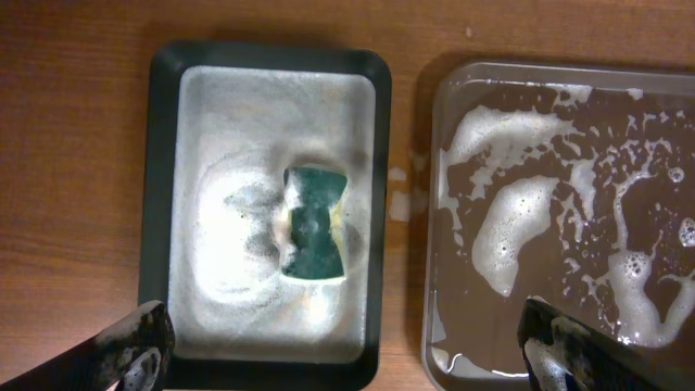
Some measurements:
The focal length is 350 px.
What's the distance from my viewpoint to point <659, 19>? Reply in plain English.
Around 33.6 centimeters.

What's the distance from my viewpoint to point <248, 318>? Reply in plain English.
Around 30.7 centimeters.

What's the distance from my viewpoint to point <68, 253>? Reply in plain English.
Around 30.4 centimeters.

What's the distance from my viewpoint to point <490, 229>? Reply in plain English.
Around 32.1 centimeters.

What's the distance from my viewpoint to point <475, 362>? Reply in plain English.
Around 32.0 centimeters.

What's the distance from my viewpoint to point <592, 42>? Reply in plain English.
Around 33.2 centimeters.

